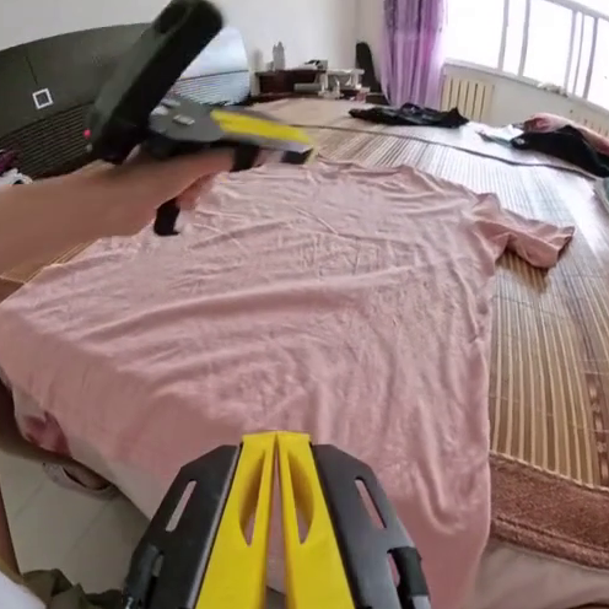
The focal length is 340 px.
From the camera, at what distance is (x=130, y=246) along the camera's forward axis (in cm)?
52.3

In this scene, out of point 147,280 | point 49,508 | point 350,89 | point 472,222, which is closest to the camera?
point 147,280

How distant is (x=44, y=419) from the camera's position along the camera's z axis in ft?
1.205

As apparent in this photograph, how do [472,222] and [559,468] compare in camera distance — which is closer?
[559,468]

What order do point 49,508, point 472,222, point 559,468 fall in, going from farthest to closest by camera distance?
1. point 49,508
2. point 472,222
3. point 559,468

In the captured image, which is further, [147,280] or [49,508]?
[49,508]

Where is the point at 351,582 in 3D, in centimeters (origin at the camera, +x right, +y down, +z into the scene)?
(1.1, 5.4, 5.4)

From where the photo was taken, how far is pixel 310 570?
0.056 m

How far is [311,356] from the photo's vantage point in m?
0.322

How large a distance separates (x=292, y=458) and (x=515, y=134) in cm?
182.8

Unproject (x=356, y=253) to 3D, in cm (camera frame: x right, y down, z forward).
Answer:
(7.1, -7.1, 47.7)

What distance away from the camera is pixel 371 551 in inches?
2.40

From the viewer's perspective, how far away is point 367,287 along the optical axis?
41.3cm

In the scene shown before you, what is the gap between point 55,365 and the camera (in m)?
0.337

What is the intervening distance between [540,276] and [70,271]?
0.712 metres

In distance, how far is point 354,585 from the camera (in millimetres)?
53

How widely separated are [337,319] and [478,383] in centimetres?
15.5

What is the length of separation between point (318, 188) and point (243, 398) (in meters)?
0.505

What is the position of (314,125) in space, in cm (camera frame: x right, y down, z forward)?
(4.4, -64.6, 119.4)

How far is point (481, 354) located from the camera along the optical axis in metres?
0.322

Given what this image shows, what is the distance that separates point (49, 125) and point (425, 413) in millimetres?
1664

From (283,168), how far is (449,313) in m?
0.564

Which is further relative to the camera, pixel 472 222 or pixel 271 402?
pixel 472 222
